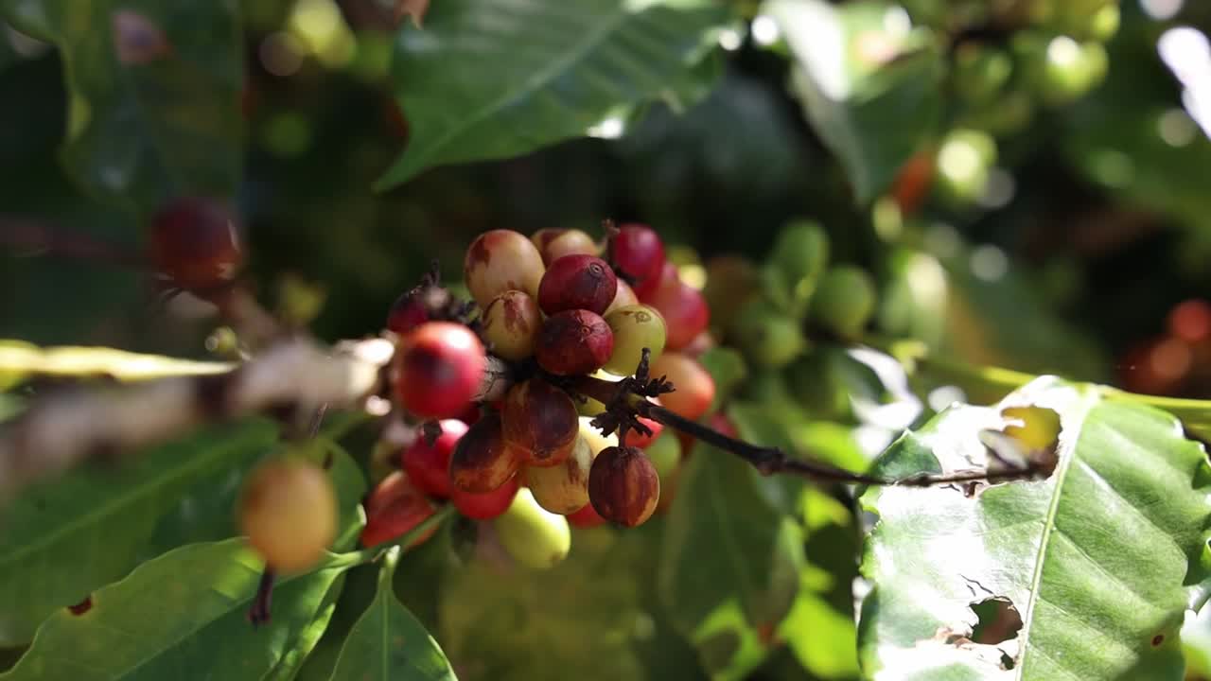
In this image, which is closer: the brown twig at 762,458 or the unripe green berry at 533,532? The brown twig is nearer the lens.
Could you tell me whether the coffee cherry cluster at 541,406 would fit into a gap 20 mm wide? Nope
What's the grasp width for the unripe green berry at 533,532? My estimate is 13 mm.
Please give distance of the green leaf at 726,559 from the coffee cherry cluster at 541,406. roughly 93 mm
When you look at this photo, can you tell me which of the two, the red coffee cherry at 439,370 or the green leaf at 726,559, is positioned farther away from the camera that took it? It's the green leaf.
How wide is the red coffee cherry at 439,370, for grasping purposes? Something like 13 mm.
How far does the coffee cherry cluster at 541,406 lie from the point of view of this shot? That's 230 mm.
